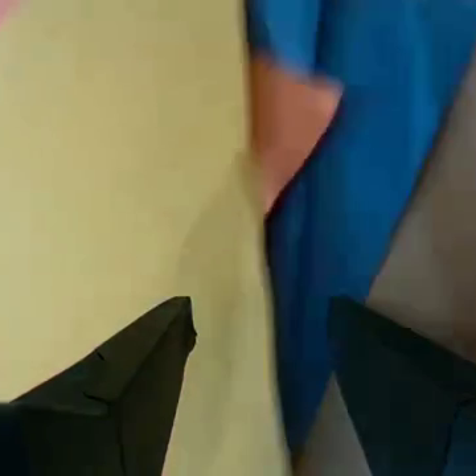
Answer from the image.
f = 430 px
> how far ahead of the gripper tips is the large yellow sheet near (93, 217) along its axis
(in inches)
2.8 inches
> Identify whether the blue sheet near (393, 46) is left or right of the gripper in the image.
Right
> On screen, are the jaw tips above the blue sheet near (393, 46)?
No
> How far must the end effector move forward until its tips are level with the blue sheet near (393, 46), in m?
0.019 metres
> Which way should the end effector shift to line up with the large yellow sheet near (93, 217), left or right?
Left
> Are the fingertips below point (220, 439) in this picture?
No
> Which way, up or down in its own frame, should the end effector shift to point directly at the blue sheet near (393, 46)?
Up
